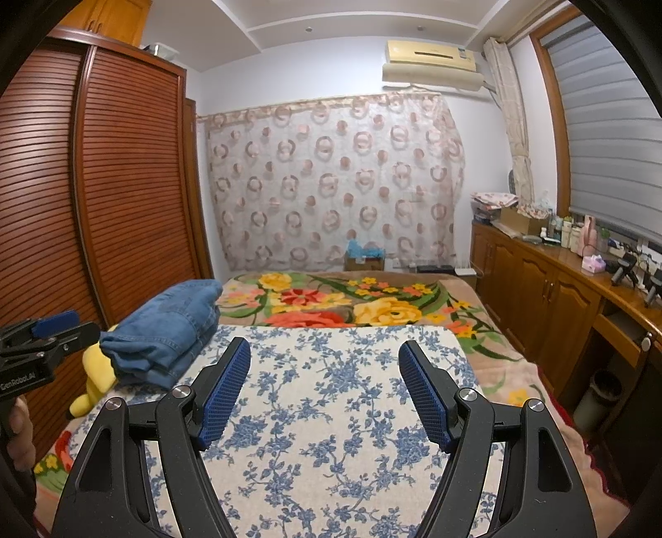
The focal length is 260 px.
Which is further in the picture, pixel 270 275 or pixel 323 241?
pixel 323 241

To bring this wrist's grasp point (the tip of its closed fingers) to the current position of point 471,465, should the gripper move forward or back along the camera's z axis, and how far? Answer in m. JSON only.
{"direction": "back", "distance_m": 0.084}

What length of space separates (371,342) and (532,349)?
1.351m

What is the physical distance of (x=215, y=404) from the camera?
0.247 feet

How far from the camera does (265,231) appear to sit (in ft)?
7.376

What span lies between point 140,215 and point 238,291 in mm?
683

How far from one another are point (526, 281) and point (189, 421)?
68.07 inches

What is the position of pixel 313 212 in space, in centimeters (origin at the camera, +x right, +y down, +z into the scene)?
(-8.9, -53.0, 214.8)

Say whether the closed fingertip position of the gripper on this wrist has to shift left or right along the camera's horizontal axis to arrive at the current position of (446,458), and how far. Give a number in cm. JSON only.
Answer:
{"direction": "right", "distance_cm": 15.4}

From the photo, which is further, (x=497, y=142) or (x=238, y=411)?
(x=497, y=142)

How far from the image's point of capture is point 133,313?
444 millimetres

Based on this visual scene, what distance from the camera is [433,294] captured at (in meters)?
1.239

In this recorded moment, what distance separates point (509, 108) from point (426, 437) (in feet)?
7.510

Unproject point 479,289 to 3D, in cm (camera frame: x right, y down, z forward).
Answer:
(137.0, 13.3, 194.9)

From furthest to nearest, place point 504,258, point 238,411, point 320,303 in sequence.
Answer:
point 504,258 → point 320,303 → point 238,411

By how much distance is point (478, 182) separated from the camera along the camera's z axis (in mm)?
1860

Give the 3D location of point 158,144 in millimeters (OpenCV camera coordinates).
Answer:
(-833, -656, 965)

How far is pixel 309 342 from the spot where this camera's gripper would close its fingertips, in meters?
0.391

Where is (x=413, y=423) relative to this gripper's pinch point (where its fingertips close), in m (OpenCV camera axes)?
(0.126, 0.174, 0.170)

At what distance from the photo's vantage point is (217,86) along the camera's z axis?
6.042 ft

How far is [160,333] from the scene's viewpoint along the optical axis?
0.388m

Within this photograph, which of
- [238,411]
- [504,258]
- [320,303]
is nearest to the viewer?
[238,411]

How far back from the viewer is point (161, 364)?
362mm

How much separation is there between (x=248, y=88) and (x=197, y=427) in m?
2.582

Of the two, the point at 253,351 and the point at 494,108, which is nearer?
the point at 253,351

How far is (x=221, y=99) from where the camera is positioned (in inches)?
73.91

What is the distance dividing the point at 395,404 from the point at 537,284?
53.64 inches
